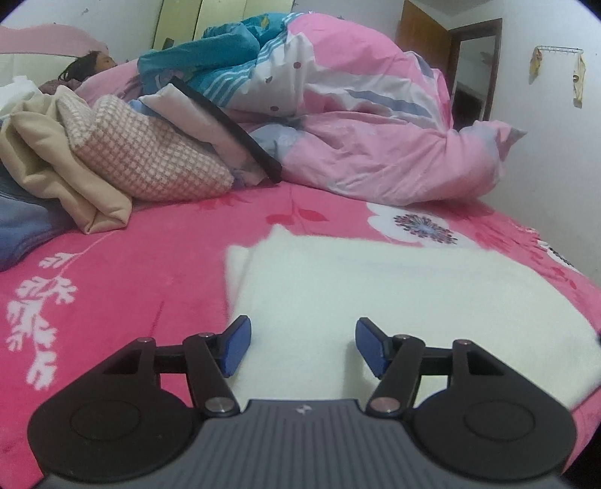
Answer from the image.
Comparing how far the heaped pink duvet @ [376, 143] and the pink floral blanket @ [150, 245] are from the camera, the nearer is the pink floral blanket.
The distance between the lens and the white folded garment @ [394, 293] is 0.226 m.
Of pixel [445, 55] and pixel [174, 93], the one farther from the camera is pixel [445, 55].
